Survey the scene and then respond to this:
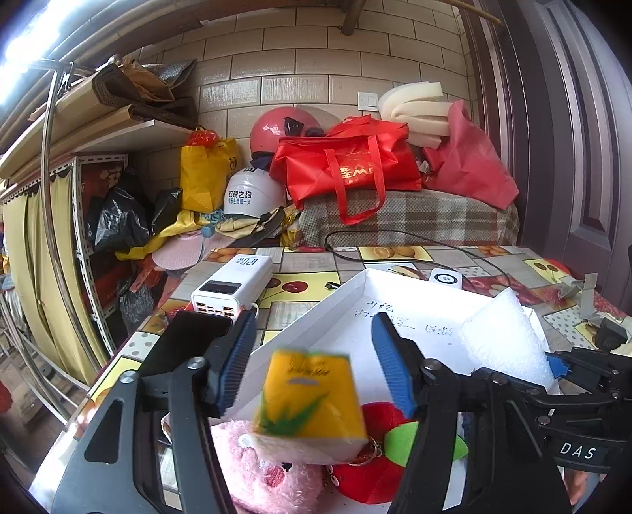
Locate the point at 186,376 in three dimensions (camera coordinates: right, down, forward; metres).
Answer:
(-0.041, 0.038, 0.065)

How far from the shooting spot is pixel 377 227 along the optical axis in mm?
644

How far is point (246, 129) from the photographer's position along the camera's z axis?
2.800 ft

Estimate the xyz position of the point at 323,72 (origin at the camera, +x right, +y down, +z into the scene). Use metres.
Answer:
(0.045, -0.750, 0.773)

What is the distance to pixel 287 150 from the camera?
0.602 meters

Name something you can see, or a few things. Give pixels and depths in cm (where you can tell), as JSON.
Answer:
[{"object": "red plush fruit", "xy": [375, 474]}, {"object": "pink plush toy", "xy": [269, 474]}, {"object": "white tray", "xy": [395, 288], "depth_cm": 30.9}, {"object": "yellow tissue pack", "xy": [310, 399], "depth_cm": 10.1}, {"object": "white power bank", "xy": [232, 284], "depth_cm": 29.7}, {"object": "small white charger", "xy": [446, 278], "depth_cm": 36.3}]

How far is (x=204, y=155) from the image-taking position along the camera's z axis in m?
0.631

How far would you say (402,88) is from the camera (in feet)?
1.907

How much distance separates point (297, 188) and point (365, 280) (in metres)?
0.374

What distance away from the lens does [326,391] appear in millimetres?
105

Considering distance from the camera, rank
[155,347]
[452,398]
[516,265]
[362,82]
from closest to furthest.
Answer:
[452,398], [155,347], [516,265], [362,82]

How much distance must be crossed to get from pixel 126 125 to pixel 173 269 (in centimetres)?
43.7

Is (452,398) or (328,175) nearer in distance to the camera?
(452,398)

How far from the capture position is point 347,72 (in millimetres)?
772

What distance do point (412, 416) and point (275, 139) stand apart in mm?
737

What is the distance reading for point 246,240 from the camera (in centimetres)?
66.5

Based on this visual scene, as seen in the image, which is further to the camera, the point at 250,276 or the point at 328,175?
the point at 328,175

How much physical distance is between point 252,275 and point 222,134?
0.804m
